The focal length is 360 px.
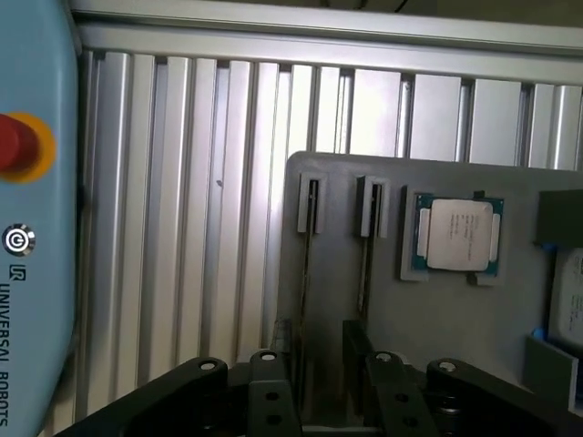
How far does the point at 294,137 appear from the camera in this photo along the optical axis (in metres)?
0.233

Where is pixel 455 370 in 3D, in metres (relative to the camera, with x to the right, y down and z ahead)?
(0.047, 0.042, 0.100)

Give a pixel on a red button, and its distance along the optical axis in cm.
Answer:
(19,146), 17.3 cm

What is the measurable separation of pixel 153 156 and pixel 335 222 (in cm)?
12.6

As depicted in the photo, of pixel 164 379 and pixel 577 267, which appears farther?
pixel 577 267

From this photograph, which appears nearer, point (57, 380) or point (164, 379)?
point (164, 379)

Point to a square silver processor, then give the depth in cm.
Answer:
(458,234), 21.3 cm

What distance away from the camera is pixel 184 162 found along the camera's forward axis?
234 mm

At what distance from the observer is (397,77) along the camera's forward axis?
232mm

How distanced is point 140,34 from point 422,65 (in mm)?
184

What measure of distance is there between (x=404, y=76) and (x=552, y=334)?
0.188 meters

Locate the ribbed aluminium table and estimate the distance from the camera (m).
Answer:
[201,182], 0.234 m

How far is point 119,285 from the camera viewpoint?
0.768 ft

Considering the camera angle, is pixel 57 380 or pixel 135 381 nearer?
pixel 57 380

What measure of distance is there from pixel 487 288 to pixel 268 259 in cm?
14.3

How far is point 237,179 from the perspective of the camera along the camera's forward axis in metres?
0.234

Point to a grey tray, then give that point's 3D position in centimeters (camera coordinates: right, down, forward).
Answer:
[436, 318], at (9.3, 6.1, 22.8)

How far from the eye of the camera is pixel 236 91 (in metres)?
0.233

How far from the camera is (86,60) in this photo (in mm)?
229

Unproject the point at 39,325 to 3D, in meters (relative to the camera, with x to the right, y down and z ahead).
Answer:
(-0.138, 0.056, 0.194)

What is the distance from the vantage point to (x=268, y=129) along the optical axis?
0.234 metres
